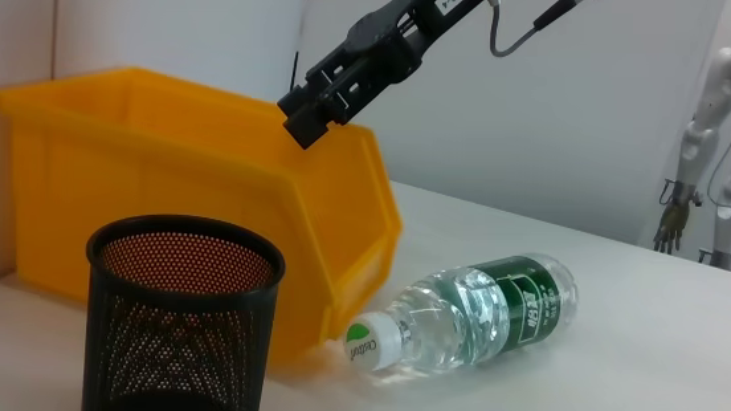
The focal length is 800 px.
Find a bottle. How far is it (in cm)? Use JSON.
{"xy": [461, 317], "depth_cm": 46.9}
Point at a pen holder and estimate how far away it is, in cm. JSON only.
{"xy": [155, 373], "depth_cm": 32.3}
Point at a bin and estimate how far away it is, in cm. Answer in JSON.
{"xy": [126, 142], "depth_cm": 43.1}
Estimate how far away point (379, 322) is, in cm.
44.3
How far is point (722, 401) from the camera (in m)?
0.526
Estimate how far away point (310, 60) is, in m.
0.880
